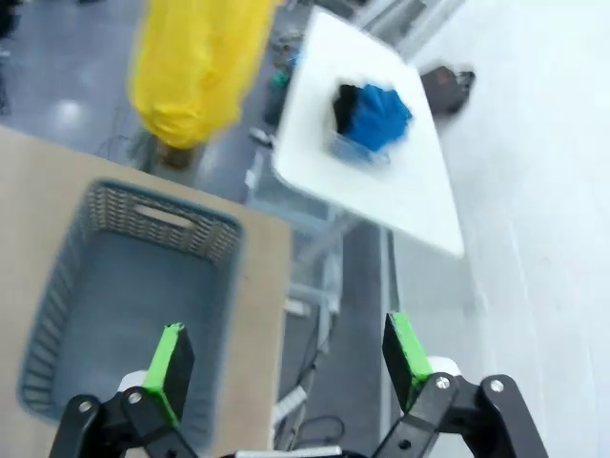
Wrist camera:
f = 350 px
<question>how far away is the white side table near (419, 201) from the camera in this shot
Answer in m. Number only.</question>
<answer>0.922</answer>
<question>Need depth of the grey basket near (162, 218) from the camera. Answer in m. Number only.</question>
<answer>0.456</answer>
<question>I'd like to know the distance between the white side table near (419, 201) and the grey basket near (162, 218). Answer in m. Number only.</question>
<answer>0.699</answer>
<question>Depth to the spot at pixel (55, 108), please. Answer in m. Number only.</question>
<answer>1.433</answer>
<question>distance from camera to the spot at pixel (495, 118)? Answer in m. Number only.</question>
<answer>1.549</answer>
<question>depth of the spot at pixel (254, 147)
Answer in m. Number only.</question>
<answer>1.995</answer>
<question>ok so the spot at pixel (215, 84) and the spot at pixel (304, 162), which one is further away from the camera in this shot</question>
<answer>spot at pixel (304, 162)</answer>
